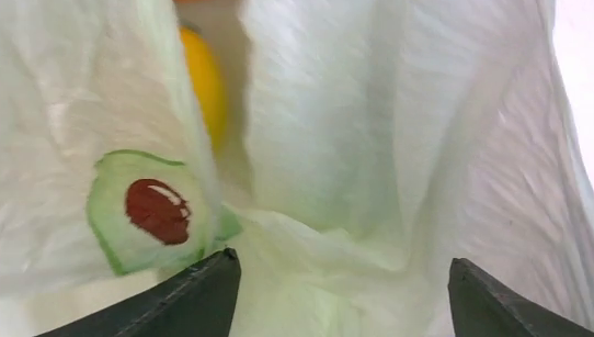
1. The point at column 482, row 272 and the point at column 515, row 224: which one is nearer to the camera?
The point at column 482, row 272.
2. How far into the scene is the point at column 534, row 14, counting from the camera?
9.2 inches.
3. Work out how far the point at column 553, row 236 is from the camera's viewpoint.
9.5 inches.
